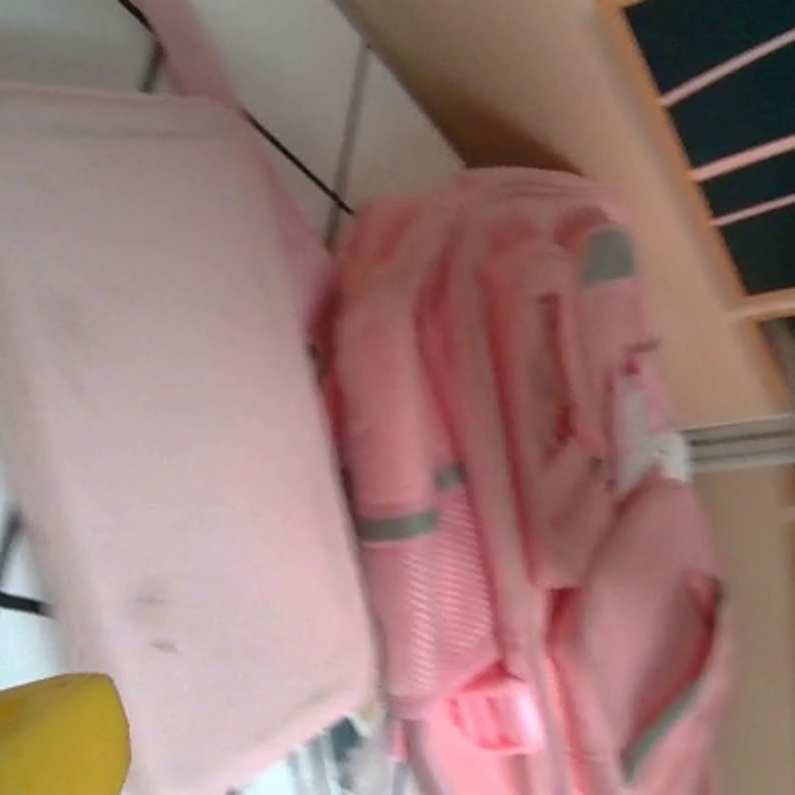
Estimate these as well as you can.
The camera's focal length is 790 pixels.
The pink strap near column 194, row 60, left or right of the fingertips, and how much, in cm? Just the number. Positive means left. 11.8
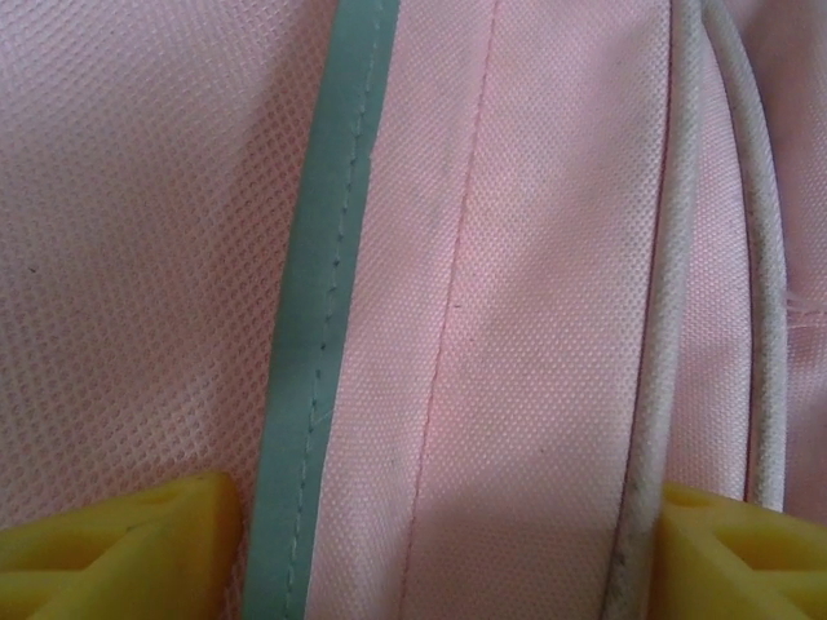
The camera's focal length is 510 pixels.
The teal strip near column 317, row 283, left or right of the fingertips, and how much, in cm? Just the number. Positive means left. 1.6
